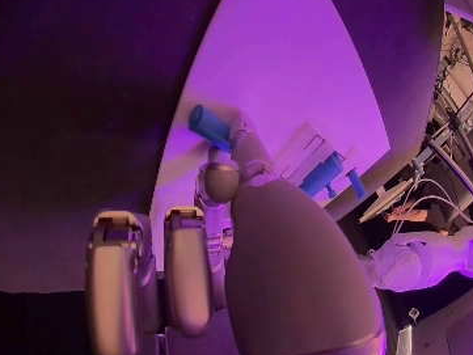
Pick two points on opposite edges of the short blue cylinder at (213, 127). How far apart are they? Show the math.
Physical span ≈ 1.4 cm
Opposite edges: (205, 139), (219, 119)
Span in the image = √((219 - 205)² + (139 - 119)²) = 24 px
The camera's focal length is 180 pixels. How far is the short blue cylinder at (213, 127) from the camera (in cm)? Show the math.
Depth = focal length · physical span / span in the image = 180 · 1.4 / 24 = 10.5 cm
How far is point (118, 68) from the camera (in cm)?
6.6
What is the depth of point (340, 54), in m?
0.108
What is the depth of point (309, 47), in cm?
9.7
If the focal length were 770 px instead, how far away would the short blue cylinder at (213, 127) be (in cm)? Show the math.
Depth = focal length · physical span / span in the image = 770 · 1.4 / 24 = 44.9 cm
